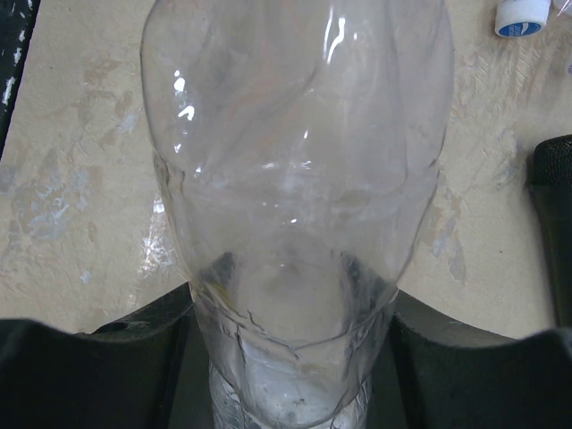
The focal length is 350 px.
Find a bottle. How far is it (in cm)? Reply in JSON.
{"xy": [295, 161], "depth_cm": 25.1}
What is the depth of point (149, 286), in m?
0.24
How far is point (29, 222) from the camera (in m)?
0.23
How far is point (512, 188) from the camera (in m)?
0.27
